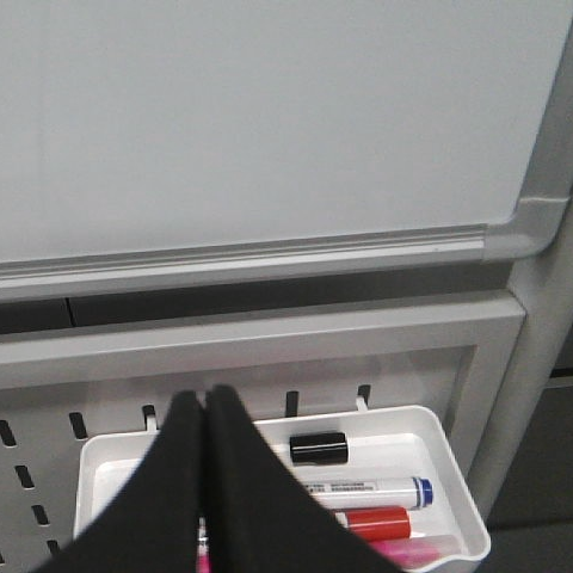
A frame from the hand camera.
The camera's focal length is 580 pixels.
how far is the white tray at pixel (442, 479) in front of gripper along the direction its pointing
approximately 18.6 centimeters
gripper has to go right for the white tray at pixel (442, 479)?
yes
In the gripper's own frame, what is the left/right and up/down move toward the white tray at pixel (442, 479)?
right by 14.2 centimeters, down by 16.8 centimeters
